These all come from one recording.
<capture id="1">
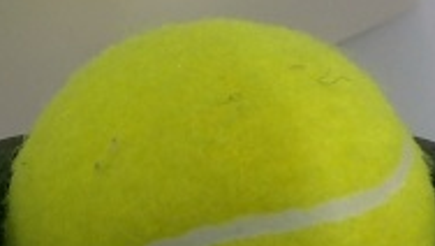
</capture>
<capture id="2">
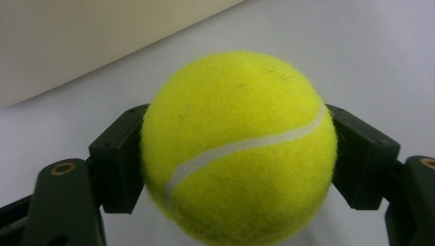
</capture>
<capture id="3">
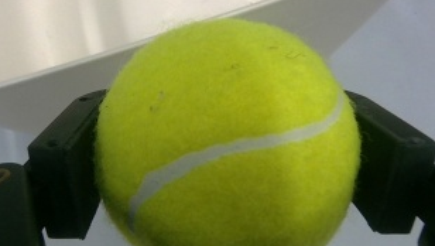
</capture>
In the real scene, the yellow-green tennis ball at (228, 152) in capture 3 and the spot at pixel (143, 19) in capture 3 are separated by 234 mm, point to point.
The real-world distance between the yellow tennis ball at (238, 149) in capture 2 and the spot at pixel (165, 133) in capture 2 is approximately 23 mm.
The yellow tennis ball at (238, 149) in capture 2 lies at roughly 59 mm from the camera.
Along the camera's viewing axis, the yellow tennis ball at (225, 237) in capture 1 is 63 mm out.
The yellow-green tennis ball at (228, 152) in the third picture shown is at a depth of 64 mm.
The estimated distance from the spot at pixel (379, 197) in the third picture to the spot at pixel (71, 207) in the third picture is 78 mm.
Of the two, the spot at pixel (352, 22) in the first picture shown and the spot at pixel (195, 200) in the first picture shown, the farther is the spot at pixel (352, 22) in the first picture shown.
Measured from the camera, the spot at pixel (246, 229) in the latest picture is 64 mm away.
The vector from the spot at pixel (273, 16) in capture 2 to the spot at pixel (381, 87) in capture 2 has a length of 70 mm.
